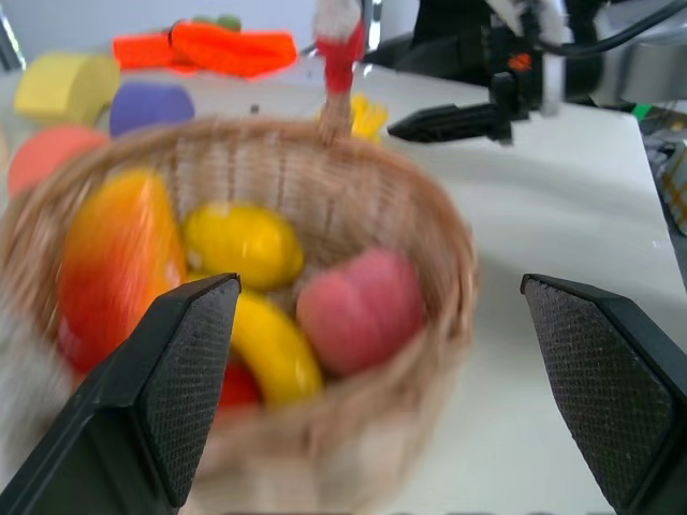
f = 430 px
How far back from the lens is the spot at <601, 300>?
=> Its depth is about 75 mm.
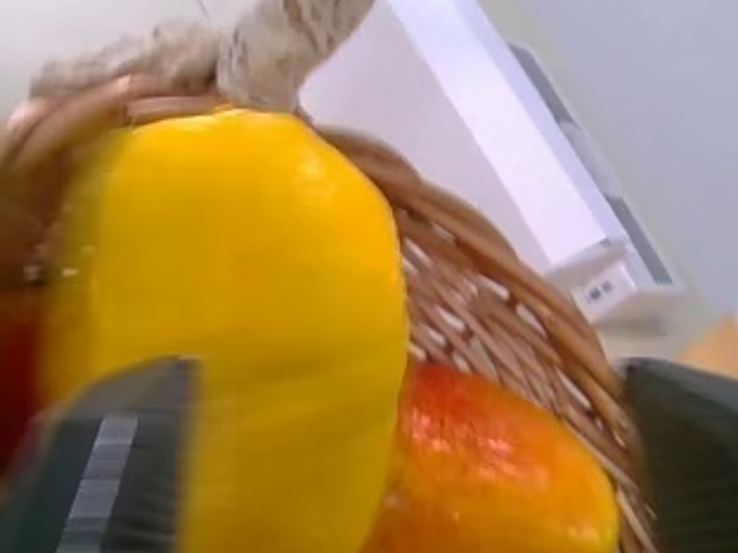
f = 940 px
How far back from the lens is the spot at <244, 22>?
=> Its depth is about 173 mm.
